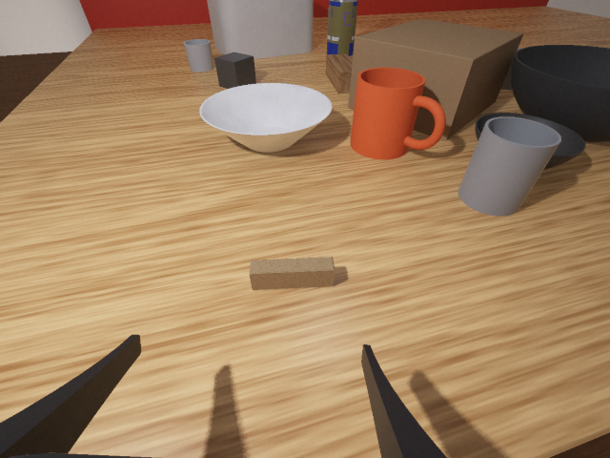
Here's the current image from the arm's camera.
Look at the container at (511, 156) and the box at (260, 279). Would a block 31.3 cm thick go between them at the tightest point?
no
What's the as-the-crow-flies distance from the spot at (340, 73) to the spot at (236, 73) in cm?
16.1
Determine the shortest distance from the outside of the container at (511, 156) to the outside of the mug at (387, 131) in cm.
3.6
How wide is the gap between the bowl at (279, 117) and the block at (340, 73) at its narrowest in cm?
11.0
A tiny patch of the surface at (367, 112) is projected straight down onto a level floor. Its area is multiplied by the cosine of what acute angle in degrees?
90
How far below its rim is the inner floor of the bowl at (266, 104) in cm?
4.0
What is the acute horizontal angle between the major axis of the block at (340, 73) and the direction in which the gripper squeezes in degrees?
80
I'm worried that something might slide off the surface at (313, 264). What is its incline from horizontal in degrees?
1
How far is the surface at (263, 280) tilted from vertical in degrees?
0
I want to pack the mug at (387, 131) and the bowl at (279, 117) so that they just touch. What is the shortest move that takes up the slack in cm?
2.4
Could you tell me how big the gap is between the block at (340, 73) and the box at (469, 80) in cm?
2.3
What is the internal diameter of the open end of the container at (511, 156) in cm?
5.0
